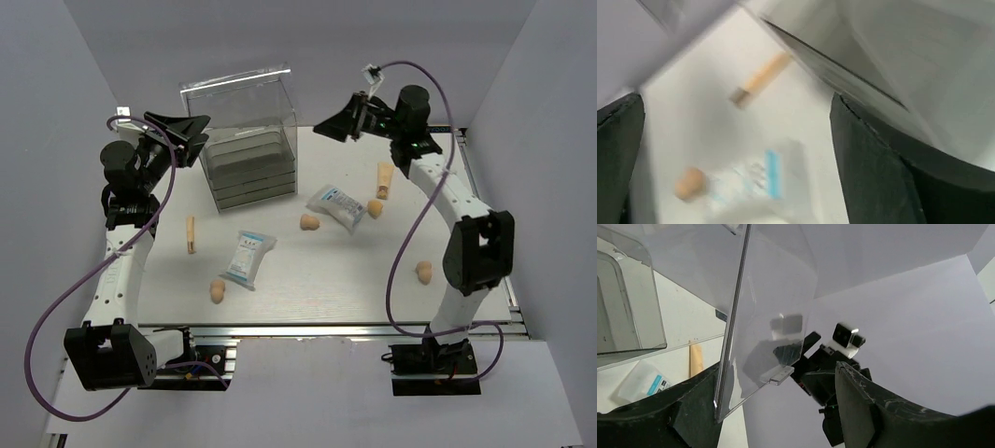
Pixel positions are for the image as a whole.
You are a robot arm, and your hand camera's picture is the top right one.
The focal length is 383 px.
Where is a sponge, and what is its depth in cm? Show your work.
Position in the image: (689, 183)
Edge pixels: (680, 199), (702, 171)
Span in pixels = sqrt((702 - 680)^2 + (199 - 171)^2) = 36 px
True span ≈ 5.6 cm
Distance from the camera = focal length * true span / span in pixels = 383 * 5.6 / 36 = 59.6 cm
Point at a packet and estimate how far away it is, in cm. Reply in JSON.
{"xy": [755, 186], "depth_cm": 49.1}
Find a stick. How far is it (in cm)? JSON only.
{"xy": [760, 81], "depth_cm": 64.4}
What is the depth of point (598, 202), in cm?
10.5
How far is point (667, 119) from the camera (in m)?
0.753
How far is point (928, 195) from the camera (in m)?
0.068
